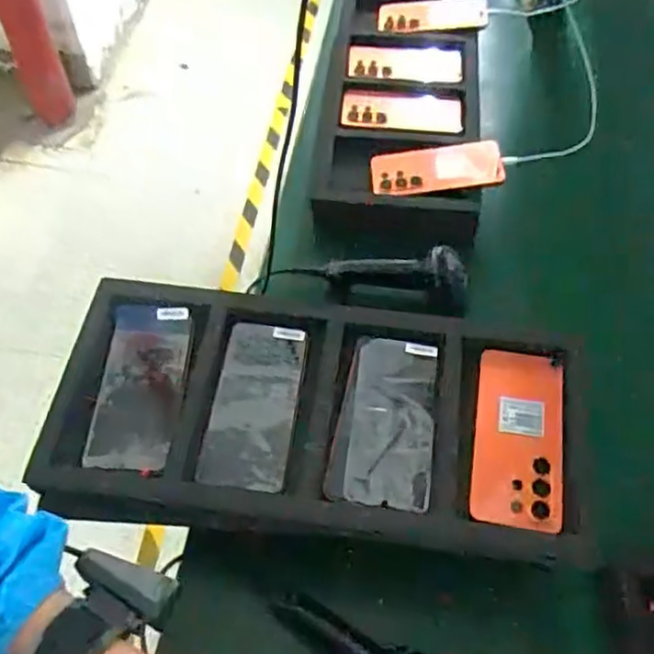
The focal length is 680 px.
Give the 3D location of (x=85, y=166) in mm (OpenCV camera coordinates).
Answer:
(-682, -453, 1909)

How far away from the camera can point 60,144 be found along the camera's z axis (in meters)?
1.90

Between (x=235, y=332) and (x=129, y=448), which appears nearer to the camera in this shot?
(x=129, y=448)

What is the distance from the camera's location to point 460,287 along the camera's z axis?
2.740ft

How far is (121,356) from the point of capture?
25.57 inches

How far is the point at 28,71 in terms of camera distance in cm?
185.2

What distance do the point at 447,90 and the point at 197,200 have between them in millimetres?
1034

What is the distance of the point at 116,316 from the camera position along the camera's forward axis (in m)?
0.67

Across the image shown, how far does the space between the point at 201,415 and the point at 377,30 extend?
2.495 ft

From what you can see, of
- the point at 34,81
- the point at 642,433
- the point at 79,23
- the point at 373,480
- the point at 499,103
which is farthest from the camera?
the point at 79,23

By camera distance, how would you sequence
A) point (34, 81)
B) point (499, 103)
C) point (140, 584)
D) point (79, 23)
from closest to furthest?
point (140, 584) < point (499, 103) < point (34, 81) < point (79, 23)

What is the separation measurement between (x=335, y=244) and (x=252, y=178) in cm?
115.6

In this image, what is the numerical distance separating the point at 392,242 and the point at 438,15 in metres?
0.46

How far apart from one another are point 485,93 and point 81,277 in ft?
3.94

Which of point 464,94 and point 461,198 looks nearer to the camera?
point 461,198

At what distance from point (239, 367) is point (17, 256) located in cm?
143.6

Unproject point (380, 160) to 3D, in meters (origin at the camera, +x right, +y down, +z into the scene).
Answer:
(0.073, -0.227, 0.921)

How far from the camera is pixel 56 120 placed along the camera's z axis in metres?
1.91

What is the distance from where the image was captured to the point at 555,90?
1067 mm

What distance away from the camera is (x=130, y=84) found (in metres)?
2.12

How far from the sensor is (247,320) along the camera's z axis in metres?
0.67

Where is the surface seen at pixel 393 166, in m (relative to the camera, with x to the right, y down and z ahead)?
(0.090, -0.216, 0.911)
